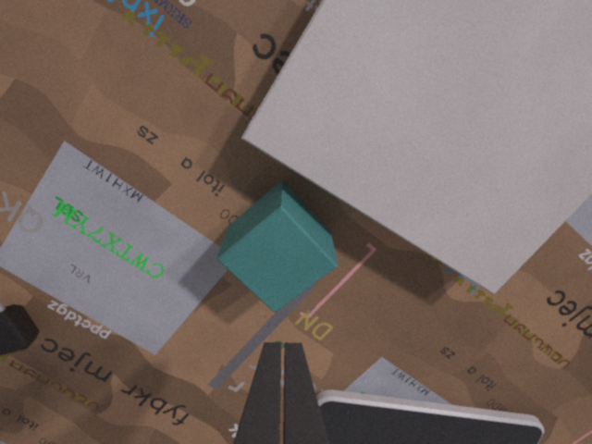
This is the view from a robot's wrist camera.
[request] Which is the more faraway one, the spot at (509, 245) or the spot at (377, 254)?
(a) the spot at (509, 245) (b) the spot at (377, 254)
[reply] b
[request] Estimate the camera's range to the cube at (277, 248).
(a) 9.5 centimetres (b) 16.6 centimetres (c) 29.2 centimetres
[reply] b
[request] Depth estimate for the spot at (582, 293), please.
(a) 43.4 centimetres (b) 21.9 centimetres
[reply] b
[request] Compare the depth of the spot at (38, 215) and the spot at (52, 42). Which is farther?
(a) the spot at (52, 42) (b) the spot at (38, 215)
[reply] b
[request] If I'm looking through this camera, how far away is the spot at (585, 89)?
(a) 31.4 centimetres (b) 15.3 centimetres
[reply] b
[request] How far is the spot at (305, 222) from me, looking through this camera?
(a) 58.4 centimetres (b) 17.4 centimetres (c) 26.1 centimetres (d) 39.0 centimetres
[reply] b
